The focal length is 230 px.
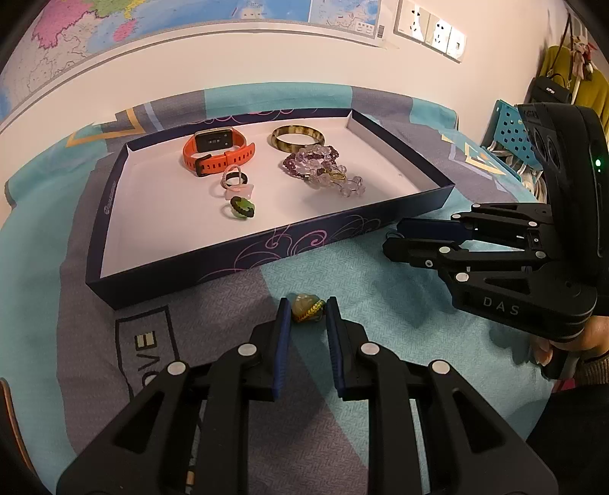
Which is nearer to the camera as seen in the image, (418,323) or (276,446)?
(276,446)

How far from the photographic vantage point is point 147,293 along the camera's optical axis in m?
0.11

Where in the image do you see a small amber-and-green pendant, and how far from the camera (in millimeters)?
(306, 308), 120 millimeters

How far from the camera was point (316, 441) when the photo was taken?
8.4 cm

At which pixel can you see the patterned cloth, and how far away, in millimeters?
(381, 324), 129 millimeters

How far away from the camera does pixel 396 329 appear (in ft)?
0.42

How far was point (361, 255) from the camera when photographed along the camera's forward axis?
16.1 centimetres

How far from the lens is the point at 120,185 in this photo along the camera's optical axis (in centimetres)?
15.9

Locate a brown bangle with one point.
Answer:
(299, 136)

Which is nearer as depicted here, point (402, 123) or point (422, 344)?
point (422, 344)

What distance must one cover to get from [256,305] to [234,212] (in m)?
0.08

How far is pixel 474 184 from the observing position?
26.5cm

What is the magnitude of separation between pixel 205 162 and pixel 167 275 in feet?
0.39

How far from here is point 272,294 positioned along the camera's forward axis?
135mm

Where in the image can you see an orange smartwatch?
[215,150]

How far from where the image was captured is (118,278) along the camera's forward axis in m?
0.09

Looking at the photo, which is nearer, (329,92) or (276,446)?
(276,446)

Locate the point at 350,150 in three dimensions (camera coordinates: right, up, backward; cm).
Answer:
(5.2, 11.1, -25.6)

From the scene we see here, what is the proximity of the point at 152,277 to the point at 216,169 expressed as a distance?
0.406ft

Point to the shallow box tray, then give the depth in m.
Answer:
(289, 244), 0.140 m

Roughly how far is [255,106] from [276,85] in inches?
1.92

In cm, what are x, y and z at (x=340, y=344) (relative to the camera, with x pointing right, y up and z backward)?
(1.3, -3.8, -8.3)
